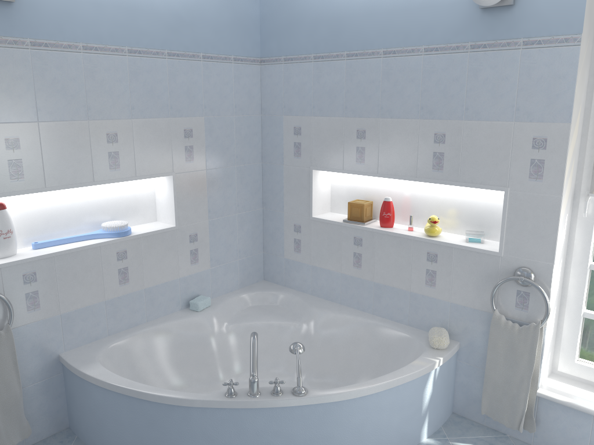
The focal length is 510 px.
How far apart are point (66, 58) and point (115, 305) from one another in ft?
4.45

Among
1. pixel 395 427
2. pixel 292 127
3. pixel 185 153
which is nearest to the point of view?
pixel 395 427

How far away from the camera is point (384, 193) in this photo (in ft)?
10.7

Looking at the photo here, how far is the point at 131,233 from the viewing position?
300 centimetres

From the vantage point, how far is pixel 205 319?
325cm

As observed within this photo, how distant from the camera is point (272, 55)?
3.43 m

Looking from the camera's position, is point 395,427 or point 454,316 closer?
point 395,427

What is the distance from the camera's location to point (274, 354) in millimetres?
3328

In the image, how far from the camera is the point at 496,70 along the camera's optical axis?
250 cm

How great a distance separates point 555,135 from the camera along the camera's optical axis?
237 cm

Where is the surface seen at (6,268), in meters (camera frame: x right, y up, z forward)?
(-1.40, -0.22, 2.48)

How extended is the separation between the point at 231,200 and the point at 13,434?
1.81 m

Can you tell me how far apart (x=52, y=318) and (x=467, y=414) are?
2.34 metres

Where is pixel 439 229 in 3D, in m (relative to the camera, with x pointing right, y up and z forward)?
(0.81, -0.04, 2.92)

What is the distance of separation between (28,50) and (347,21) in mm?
1702

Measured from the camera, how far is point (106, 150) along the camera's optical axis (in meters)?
2.77

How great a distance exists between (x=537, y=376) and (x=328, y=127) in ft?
5.98

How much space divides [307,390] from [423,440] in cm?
81

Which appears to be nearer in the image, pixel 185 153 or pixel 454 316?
pixel 454 316

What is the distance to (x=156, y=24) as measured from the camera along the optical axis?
2882 mm

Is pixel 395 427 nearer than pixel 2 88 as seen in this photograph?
No

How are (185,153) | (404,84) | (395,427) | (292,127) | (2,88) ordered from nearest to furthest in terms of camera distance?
(2,88) → (395,427) → (404,84) → (185,153) → (292,127)

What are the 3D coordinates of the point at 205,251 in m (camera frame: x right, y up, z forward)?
(-0.61, -0.19, 3.40)
